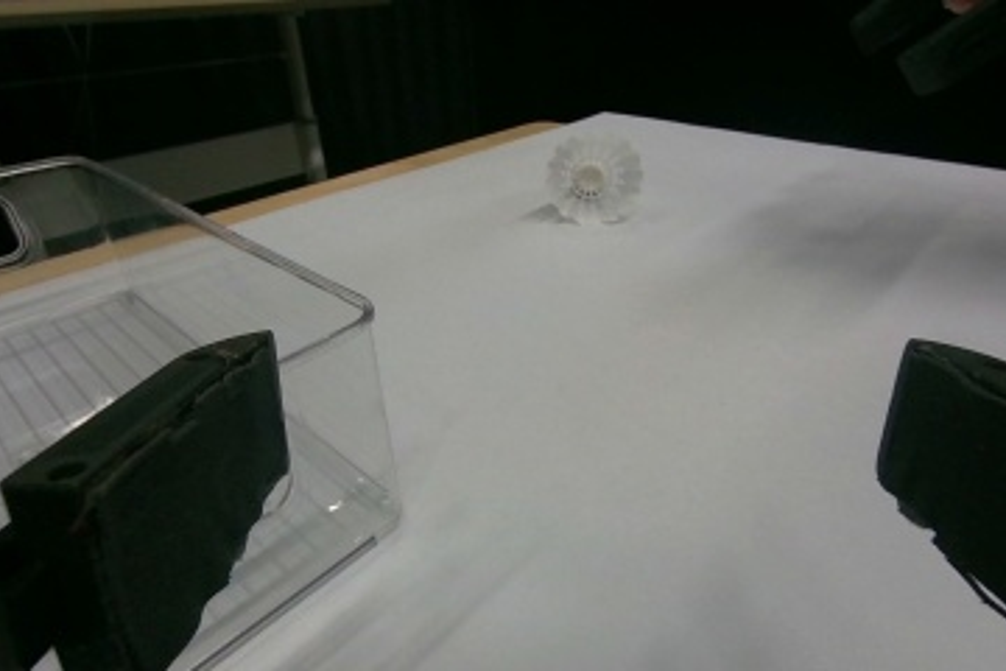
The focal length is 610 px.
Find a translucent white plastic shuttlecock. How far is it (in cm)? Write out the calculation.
Location: (593, 183)
Opposite edges: (549, 180), (638, 180)
Size in the image = 638 − 549 = 89 px
Actual size ≈ 6.2 cm
Distance = focal length × actual size ÷ size in the image = 610 × 6.2 ÷ 89 = 42.5 cm
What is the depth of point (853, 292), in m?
0.331
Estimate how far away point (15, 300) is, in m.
0.331
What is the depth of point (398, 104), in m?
2.036
